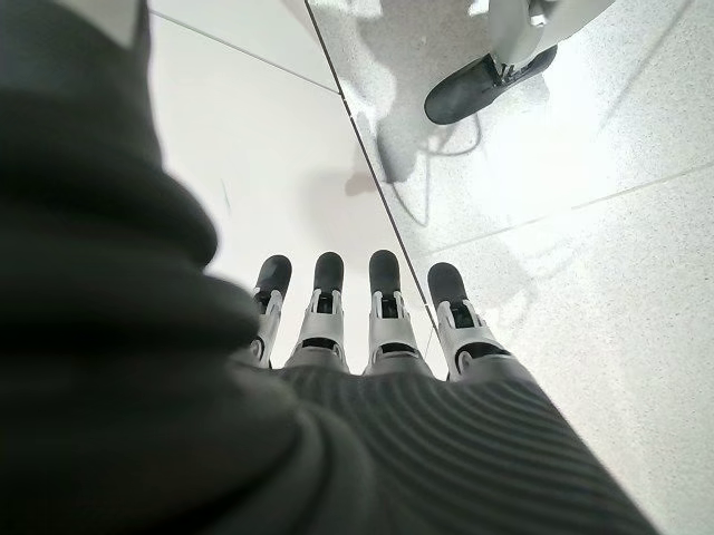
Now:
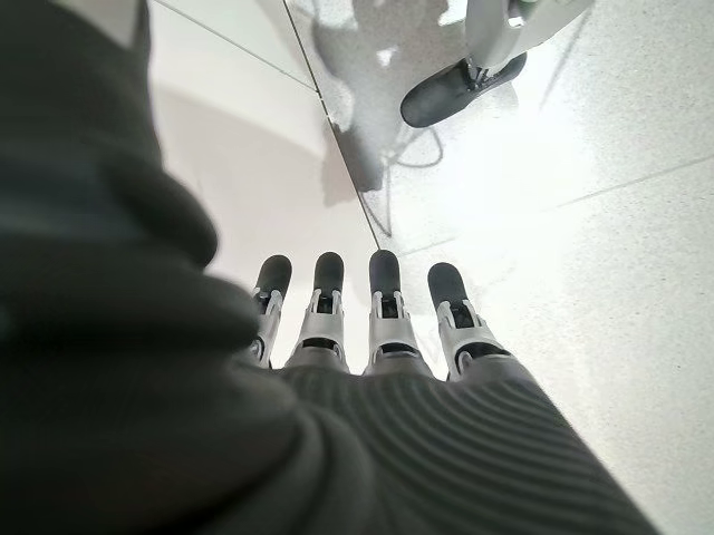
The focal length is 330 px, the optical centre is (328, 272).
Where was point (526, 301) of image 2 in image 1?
[556, 300]
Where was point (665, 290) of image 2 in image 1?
[707, 290]
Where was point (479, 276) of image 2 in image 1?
[509, 275]
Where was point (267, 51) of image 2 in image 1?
[289, 60]
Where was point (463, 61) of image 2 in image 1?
[488, 56]
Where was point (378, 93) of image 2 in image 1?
[402, 90]
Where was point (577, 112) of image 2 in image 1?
[612, 103]
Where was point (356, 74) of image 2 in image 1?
[379, 72]
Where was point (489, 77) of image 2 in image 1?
[516, 71]
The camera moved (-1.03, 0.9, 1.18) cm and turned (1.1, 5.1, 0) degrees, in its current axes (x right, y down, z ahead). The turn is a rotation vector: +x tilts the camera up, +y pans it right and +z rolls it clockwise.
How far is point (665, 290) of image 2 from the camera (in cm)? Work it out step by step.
Match in image 1: (707, 290)
Lens distortion: too large to triangulate
Depth by eye ≈ 51.5 cm
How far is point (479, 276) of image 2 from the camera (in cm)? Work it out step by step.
Match in image 1: (509, 275)
Lens distortion: small
Without the rotation = (509, 275) rotated by (-1.1, -5.1, 0) degrees = (473, 281)
Parallax in x = 473 − 479 = -6 px, too small to triangulate
Depth by eye ≈ 59.0 cm
